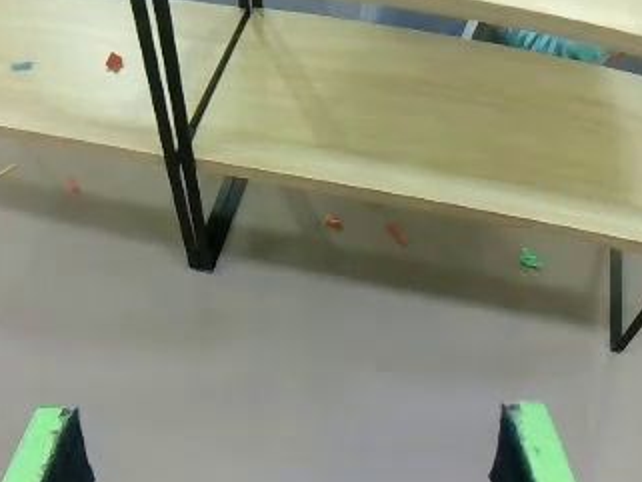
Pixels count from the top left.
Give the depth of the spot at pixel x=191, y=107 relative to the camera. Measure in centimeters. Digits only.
58.0

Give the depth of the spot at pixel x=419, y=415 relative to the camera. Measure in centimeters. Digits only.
60.1

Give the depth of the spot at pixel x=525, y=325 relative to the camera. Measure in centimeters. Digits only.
65.2

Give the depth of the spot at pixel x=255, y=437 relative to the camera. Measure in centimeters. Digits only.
58.8

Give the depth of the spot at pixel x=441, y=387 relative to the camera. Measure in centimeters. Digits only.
61.7

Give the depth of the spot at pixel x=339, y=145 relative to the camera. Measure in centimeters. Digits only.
55.8

